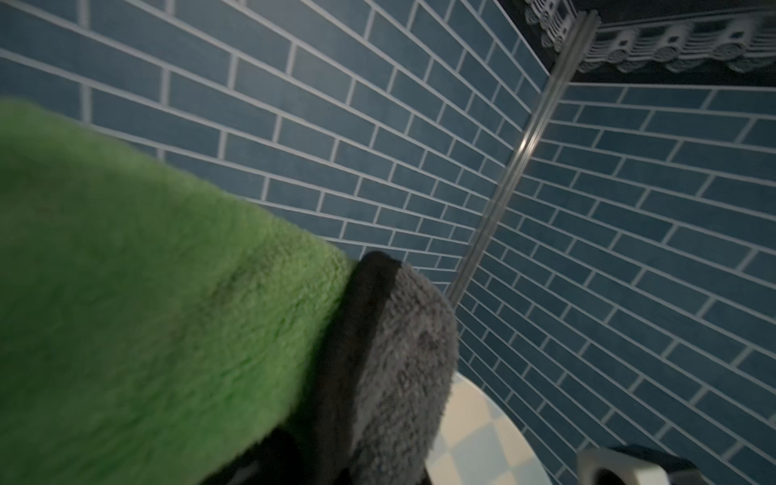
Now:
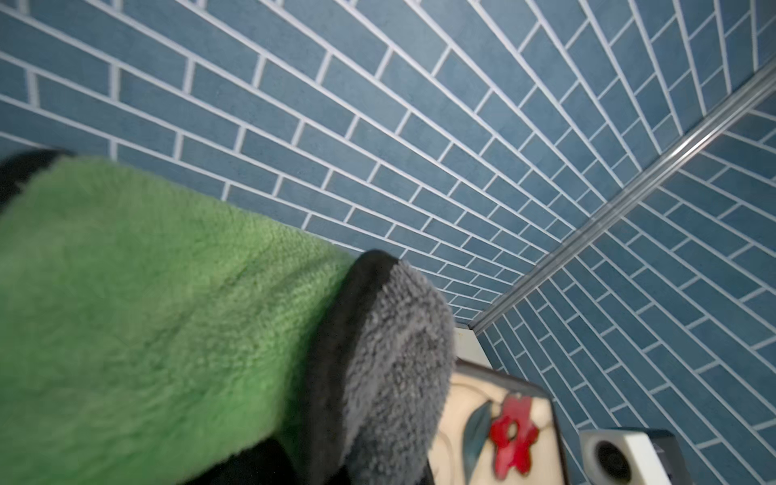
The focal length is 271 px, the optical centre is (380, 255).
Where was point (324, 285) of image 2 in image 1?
moved
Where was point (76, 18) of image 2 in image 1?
out of view
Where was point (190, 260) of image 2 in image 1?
moved
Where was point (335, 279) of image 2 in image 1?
on the gripper
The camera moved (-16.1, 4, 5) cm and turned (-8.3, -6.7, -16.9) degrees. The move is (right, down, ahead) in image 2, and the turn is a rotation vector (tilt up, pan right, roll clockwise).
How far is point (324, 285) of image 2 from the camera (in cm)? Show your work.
Same point in image 1: it moved, so can't triangulate
Depth ≈ 6.8 cm
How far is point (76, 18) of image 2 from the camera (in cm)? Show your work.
Same point in image 1: out of view, so can't triangulate
Depth ≈ 24.5 cm
